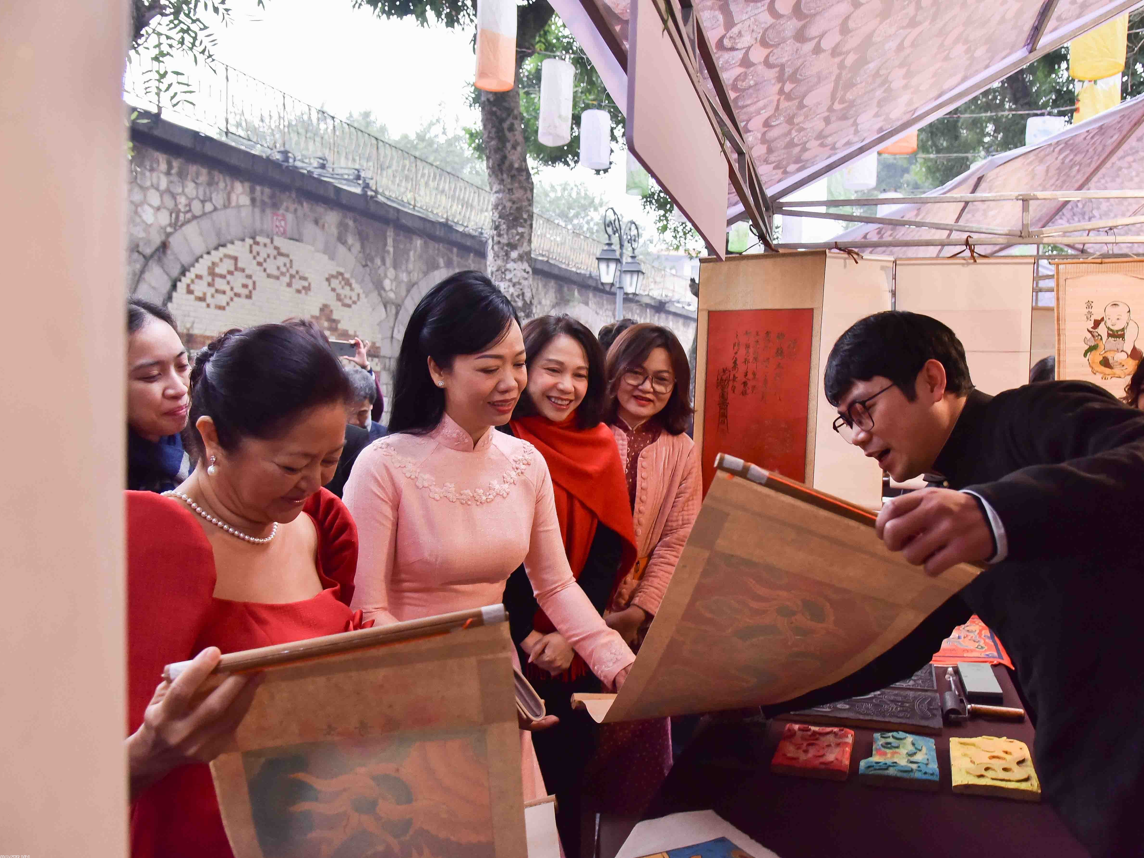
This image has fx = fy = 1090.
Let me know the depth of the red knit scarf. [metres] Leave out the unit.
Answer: 2.83
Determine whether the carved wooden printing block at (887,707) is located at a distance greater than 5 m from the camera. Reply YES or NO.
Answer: NO
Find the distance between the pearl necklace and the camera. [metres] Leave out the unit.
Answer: 1.66
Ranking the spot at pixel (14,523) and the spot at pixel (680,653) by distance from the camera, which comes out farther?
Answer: spot at pixel (680,653)
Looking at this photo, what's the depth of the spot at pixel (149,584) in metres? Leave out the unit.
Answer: 1.49
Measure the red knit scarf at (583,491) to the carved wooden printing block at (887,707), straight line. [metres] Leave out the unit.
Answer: 1.02
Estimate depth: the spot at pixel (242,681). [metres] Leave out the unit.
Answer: 1.29
